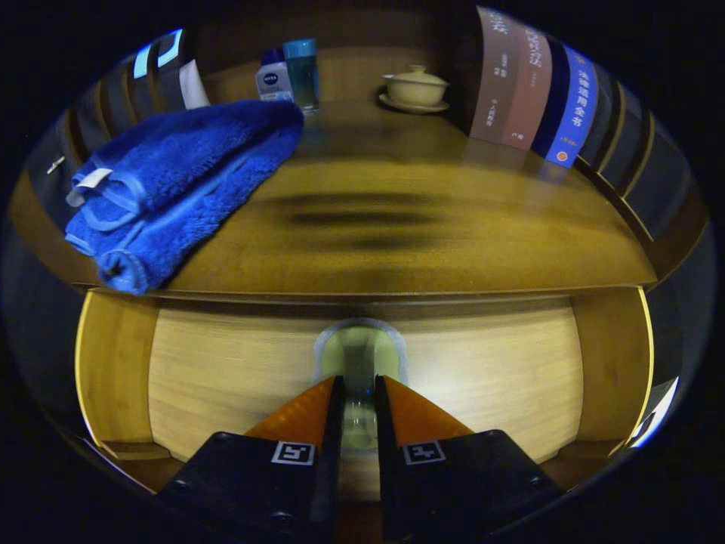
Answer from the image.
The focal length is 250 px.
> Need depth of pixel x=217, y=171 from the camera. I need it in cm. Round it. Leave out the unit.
12
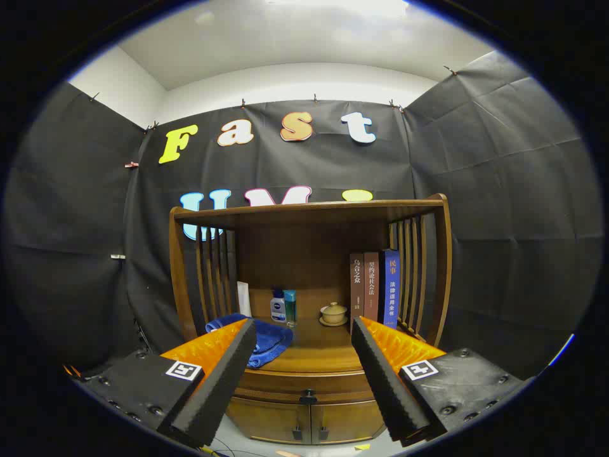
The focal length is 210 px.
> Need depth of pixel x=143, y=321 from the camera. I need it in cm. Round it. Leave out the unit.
92
